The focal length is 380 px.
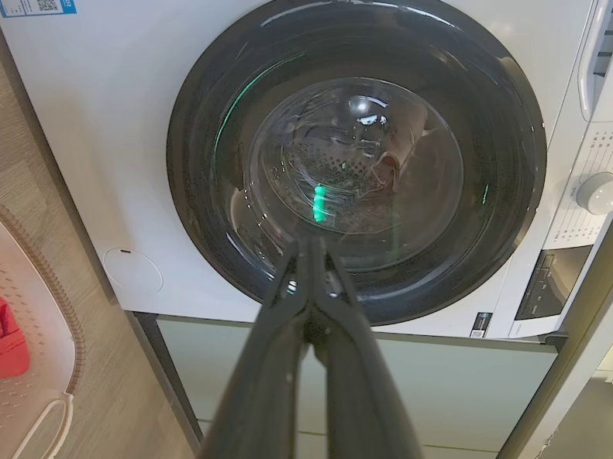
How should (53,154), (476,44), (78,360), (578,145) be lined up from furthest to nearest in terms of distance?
(53,154) > (78,360) > (578,145) > (476,44)

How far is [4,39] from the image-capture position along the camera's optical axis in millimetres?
492

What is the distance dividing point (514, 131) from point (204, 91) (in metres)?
0.354

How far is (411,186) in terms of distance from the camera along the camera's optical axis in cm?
51.5

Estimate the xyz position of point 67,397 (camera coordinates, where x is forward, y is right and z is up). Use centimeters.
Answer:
(47.1, -28.5, -20.1)

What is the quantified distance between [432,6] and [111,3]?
1.179ft

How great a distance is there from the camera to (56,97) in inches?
20.22

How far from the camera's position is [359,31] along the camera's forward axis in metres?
0.374

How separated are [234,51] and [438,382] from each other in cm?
71.9

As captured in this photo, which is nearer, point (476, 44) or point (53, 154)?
point (476, 44)

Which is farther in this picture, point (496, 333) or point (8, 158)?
point (496, 333)

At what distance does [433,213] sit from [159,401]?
2.889ft

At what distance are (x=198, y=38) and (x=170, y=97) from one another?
8.7cm

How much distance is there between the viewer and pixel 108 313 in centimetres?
78.3

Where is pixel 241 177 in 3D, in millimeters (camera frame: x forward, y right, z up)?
(524, -89, 72)

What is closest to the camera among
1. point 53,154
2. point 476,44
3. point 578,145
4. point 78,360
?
point 476,44

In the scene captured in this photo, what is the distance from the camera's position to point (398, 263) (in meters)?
0.577

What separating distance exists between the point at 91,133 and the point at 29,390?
33.6 centimetres

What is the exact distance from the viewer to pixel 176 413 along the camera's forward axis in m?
1.105

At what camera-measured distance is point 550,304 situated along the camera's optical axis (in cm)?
59.7

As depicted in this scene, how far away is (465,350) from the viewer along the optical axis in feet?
2.307

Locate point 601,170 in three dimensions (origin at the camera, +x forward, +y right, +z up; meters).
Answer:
(0.444, 0.364, 0.072)

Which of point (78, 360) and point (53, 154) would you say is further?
point (53, 154)
